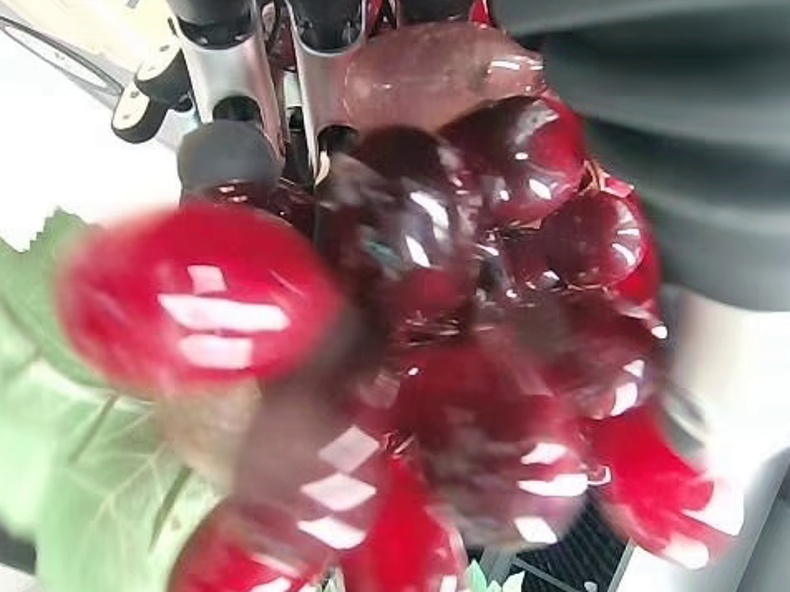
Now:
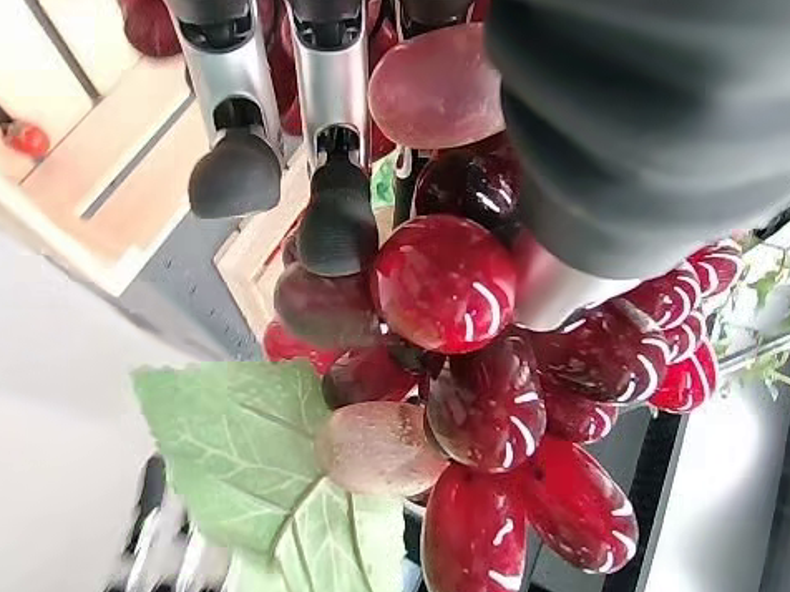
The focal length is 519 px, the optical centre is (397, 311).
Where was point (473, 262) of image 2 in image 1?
moved
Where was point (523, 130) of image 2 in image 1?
on the gripper
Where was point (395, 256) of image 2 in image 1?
moved
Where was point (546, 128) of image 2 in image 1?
on the gripper
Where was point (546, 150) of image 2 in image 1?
on the gripper
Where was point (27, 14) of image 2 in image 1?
out of view
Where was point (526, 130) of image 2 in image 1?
on the gripper
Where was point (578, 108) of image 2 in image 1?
on the gripper
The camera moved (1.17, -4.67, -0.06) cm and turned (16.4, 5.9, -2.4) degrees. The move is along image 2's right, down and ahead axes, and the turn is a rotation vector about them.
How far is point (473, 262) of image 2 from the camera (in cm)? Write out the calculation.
In image 1: it moved, so can't triangulate
Depth ≈ 9.0 cm
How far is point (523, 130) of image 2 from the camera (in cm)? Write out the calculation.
In image 1: it moves with the camera, so can't triangulate
Depth ≈ 6.6 cm
